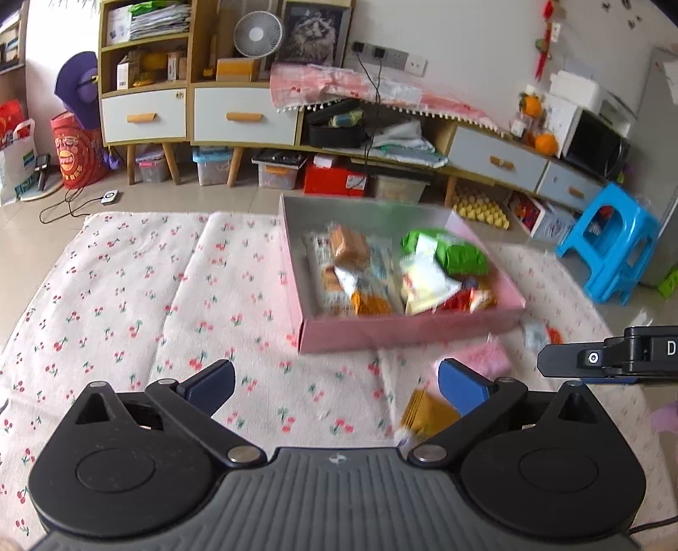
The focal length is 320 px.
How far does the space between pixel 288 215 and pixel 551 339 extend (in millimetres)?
363

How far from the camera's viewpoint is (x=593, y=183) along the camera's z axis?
1.08 metres

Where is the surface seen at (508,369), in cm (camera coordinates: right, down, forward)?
(16.7, 7.9, 26.6)

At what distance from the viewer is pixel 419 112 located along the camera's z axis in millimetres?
928

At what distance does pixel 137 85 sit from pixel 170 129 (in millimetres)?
236

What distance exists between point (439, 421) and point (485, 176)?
115.2 centimetres

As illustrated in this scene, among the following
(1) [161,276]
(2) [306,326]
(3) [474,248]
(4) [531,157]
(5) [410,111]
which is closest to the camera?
(2) [306,326]

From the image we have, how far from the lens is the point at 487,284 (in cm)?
36.6

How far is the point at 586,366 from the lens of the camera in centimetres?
12.2

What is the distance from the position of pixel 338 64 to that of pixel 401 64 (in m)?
0.26

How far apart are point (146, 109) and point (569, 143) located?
1626mm

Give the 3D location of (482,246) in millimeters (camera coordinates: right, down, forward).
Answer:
(190, -54, 377)

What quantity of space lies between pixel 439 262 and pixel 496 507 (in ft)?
1.02

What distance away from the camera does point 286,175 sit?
109.5 cm

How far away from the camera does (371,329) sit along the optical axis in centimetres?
25.9

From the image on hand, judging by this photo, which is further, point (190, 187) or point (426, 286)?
point (190, 187)

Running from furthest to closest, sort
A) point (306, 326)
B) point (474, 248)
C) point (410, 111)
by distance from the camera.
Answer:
point (410, 111) → point (474, 248) → point (306, 326)

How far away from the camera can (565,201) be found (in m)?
1.16

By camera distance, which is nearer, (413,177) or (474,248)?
(474,248)

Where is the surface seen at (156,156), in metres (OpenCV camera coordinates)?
(-0.687, -0.503, 0.988)

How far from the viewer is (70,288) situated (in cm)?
25.9

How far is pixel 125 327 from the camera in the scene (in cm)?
24.7

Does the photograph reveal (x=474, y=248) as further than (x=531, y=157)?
No
